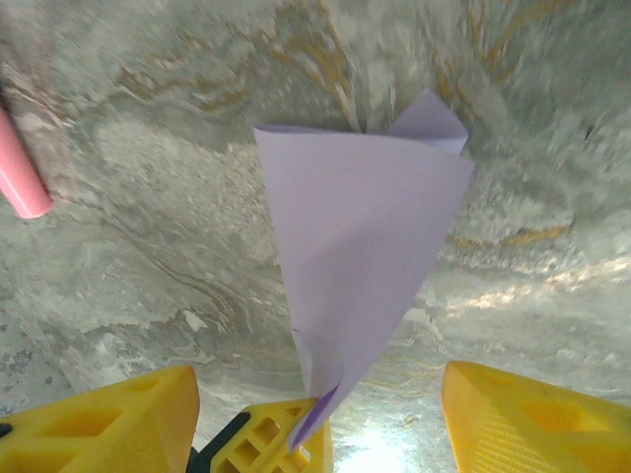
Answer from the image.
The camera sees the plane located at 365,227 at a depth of 0.143 m.
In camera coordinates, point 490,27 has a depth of 0.093 m.
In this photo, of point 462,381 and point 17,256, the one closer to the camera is point 462,381.
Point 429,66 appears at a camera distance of 0.105 m.
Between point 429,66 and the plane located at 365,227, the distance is 0.059 m.
